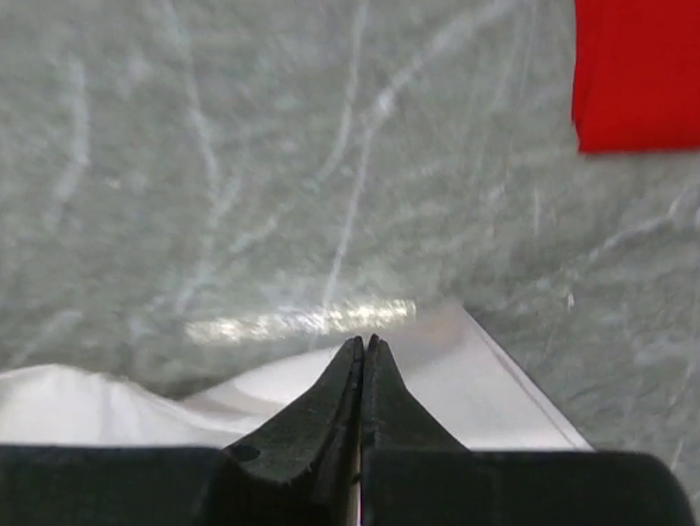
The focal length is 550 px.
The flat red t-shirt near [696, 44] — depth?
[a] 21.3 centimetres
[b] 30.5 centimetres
b
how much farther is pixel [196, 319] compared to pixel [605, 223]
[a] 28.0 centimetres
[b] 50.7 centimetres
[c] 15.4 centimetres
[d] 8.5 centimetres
d
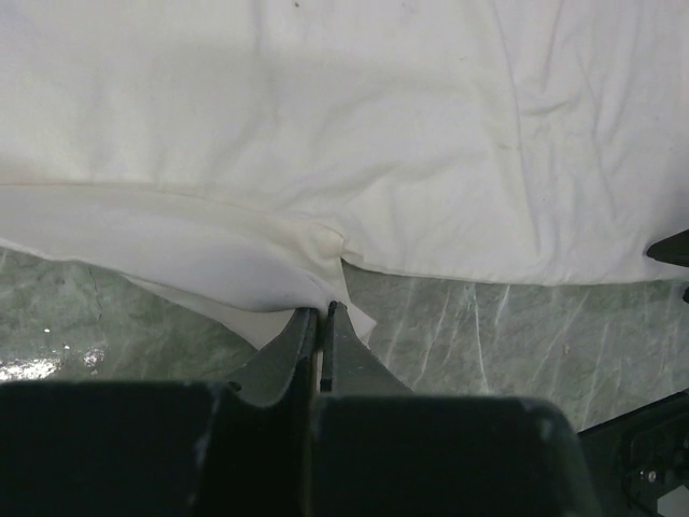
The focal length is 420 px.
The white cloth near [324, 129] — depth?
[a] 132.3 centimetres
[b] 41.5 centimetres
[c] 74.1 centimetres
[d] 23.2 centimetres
d
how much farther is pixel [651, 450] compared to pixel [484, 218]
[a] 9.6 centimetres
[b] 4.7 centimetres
a
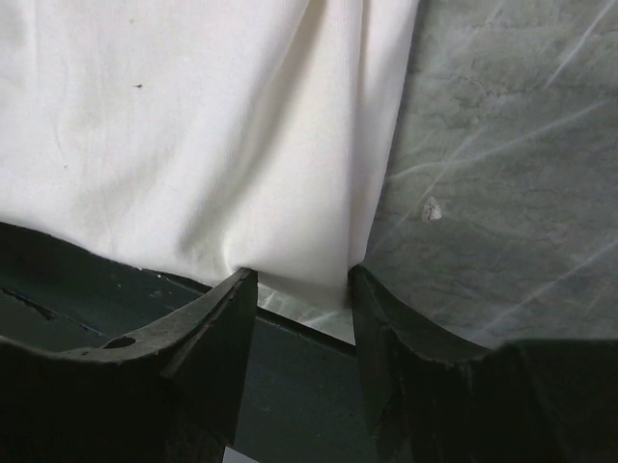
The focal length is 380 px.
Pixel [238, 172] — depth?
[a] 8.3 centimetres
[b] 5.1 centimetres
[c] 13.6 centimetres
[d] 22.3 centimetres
c
